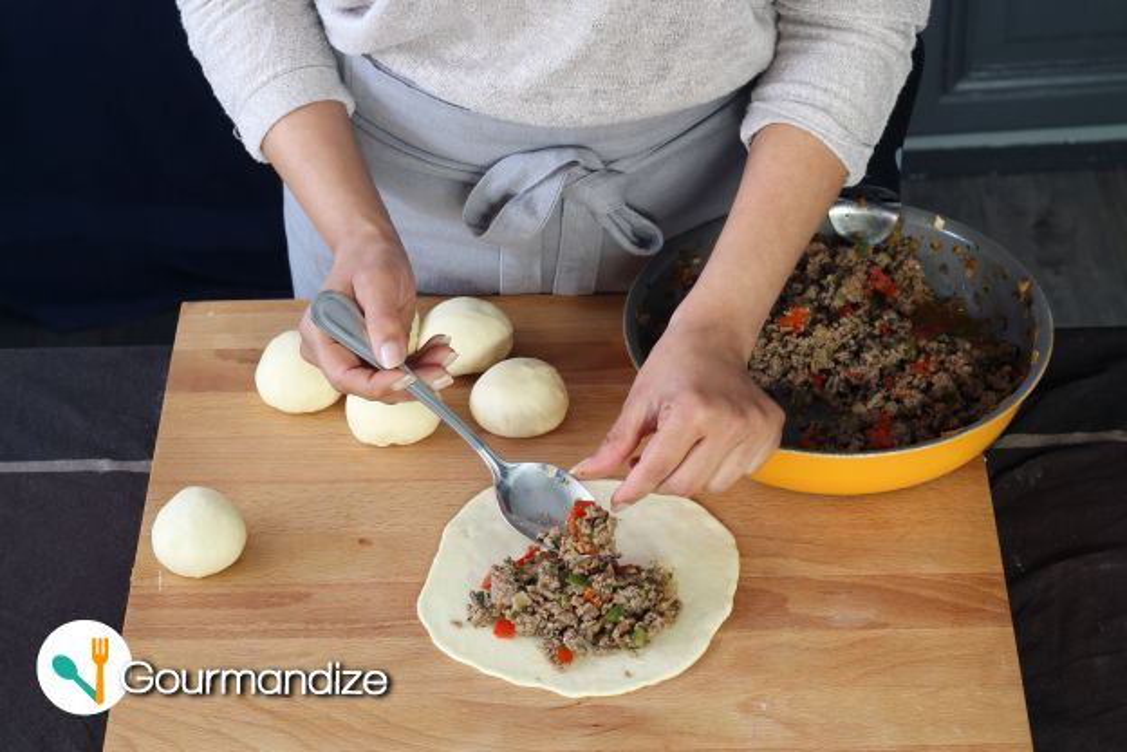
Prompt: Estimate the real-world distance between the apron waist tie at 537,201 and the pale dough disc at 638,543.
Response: Around 23 cm

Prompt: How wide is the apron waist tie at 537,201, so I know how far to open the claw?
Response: Around 13 cm

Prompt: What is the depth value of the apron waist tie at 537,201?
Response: Around 129 cm

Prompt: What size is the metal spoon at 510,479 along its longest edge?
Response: Around 20 cm

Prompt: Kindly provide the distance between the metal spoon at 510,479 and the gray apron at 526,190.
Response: Around 19 cm

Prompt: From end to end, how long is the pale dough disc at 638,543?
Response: Around 19 cm

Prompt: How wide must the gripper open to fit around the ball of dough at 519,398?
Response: Around 6 cm

